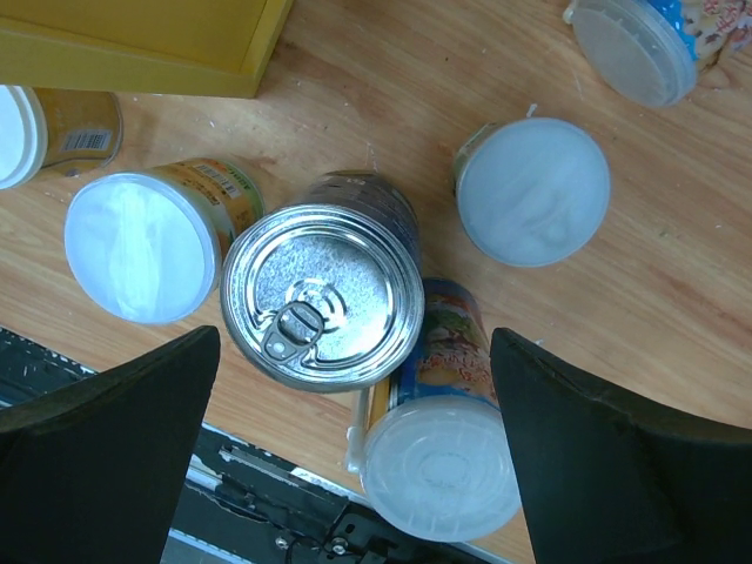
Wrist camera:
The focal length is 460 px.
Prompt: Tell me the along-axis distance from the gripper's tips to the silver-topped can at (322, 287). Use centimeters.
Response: 3.7 centimeters

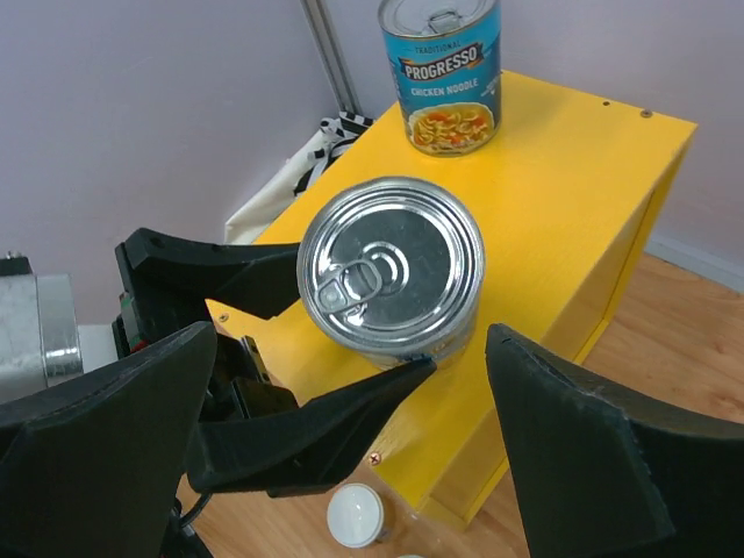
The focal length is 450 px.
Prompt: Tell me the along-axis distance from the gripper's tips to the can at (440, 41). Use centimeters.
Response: 22.9 centimeters

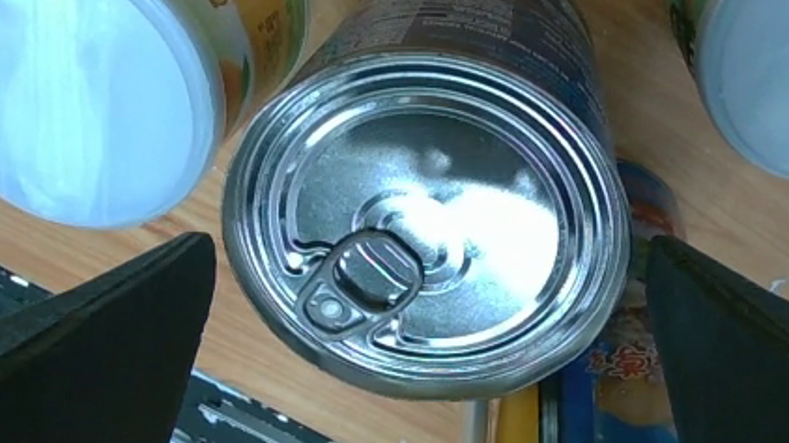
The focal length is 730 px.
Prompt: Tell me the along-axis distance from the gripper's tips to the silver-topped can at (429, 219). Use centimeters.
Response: 0.6 centimeters

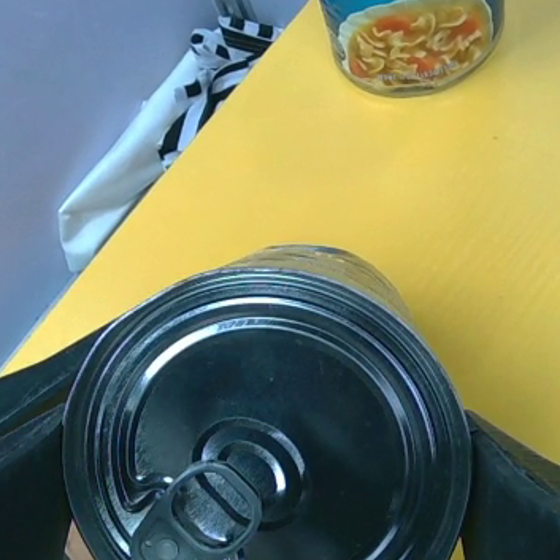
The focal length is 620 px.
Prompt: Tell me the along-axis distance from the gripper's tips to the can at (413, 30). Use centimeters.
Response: 18.9 centimeters

